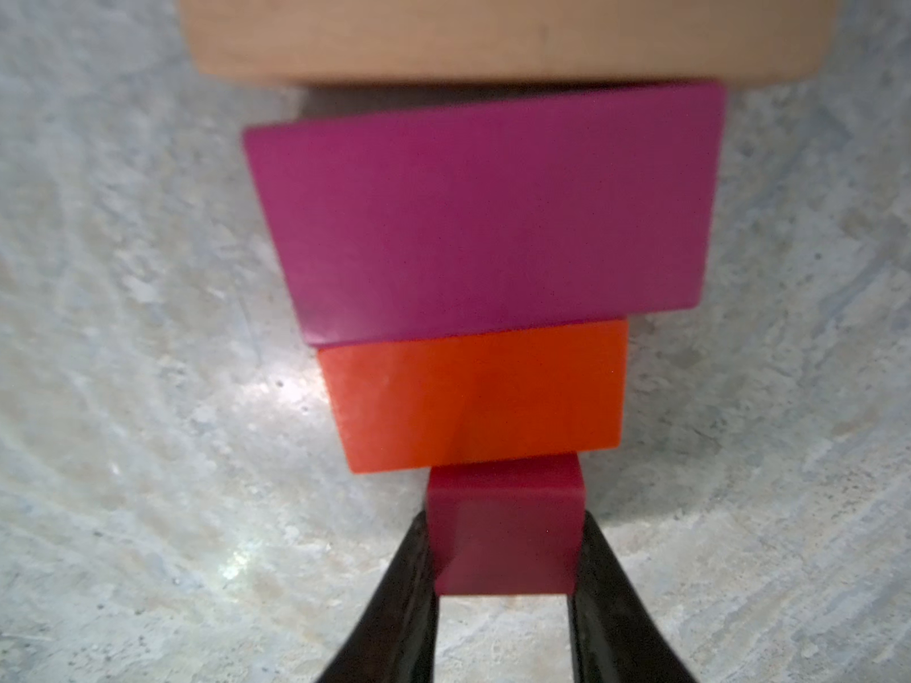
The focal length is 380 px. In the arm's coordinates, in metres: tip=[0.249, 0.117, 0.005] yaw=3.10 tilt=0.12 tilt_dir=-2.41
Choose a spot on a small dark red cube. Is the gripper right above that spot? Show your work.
Small dark red cube: pixel (506, 507)
Going straight down, the gripper lands at: (502, 557)
Gap right in the picture ≈ 0.000 m
Gap up in the picture ≈ 0.026 m
Picture right, in the arm's axes = (cos(yaw), sin(yaw)) = (cos(3.10), sin(3.10)) = (-0.999, 0.042)
Picture up, in the arm's axes = (-sin(yaw), cos(yaw)) = (-0.042, -0.999)
Move = gap right × picture right + gap up × picture up = 0.000 × (-0.999, 0.042) + 0.026 × (-0.042, -0.999) = (-0.001, -0.026) m
Target = tip + move = (0.249, 0.117) + (-0.001, -0.026) = (0.248, 0.091) m
Length of the move = √((-0.001)² + (-0.026)²) = 0.026 m
Lined up (within 0.02 m)? 0.026 ≥ 0.02, so no
